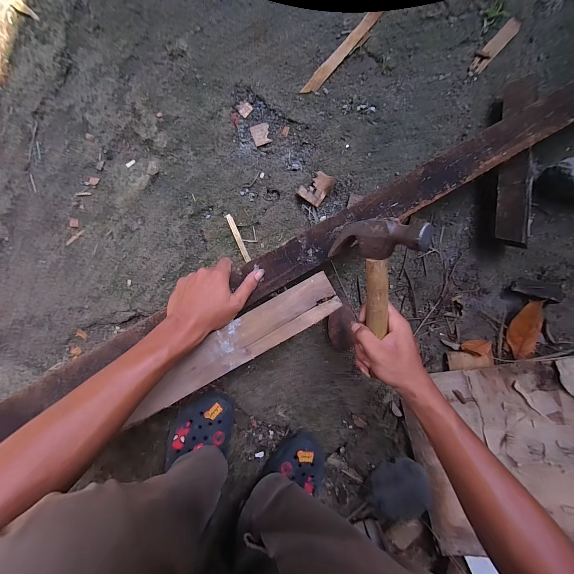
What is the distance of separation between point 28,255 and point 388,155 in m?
0.694

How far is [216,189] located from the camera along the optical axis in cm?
49.1

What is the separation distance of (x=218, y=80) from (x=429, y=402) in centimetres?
62.6

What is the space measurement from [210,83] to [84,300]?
461 mm

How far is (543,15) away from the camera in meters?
0.525

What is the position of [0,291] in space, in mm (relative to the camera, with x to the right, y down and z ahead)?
(-504, 8, 456)

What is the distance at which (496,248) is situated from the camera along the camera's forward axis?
52.7cm

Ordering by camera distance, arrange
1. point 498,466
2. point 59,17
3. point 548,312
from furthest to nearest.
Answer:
point 548,312 → point 59,17 → point 498,466

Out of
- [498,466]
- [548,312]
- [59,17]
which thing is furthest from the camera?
[548,312]

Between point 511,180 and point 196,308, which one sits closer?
point 196,308

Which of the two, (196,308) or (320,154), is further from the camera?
(320,154)

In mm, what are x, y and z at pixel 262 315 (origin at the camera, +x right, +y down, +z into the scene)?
(-36, 42, 387)

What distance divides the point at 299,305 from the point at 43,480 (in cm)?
31.2

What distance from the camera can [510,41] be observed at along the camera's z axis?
51.0 cm

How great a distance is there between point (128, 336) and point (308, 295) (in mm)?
274

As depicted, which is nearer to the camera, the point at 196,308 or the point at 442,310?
the point at 196,308

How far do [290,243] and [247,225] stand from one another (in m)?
0.138

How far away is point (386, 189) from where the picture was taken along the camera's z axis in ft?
1.335

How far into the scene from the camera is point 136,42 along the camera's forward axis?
468 mm

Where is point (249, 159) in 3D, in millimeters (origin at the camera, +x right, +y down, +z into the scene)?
(-72, -245, 497)

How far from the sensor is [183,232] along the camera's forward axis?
1.605 feet

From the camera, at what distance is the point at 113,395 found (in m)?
0.271

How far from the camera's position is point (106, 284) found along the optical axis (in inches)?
18.83
